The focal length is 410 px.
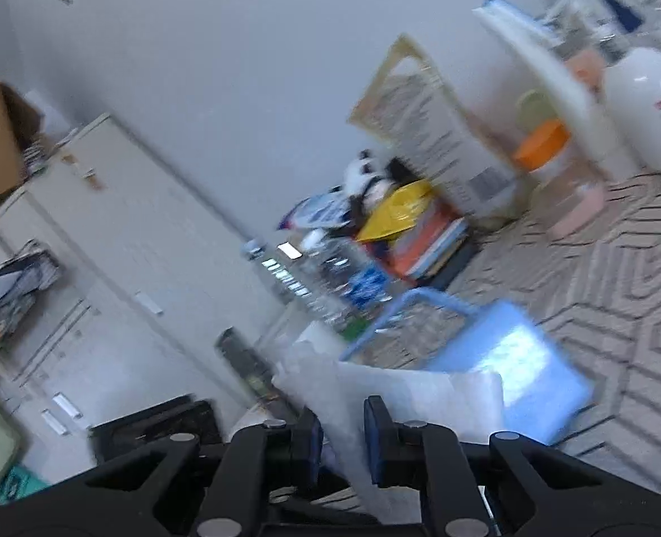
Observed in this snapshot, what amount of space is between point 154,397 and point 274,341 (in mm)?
718

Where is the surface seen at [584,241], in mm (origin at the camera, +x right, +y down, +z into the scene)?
(189, -25, 273)

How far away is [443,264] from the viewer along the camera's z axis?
462 millimetres

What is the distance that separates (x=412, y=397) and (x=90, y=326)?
3.537 feet

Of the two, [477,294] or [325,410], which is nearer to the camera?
[325,410]

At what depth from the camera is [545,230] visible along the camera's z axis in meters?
0.31

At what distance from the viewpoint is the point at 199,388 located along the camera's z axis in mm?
1050

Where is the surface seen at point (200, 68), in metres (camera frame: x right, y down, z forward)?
(-0.271, -0.425, 0.782)

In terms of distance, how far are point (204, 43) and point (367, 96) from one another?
459 mm

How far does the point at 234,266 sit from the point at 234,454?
1.15 m

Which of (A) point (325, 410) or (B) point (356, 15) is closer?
(A) point (325, 410)

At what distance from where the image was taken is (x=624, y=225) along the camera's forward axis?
238 millimetres

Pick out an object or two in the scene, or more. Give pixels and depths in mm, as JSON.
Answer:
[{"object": "white cloth", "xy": [403, 401], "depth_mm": 131}]

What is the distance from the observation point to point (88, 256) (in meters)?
1.02

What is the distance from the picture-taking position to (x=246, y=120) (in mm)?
829

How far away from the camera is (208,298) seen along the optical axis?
3.721 feet

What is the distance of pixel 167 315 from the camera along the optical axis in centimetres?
107.5

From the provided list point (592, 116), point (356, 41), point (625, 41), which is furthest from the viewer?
point (356, 41)
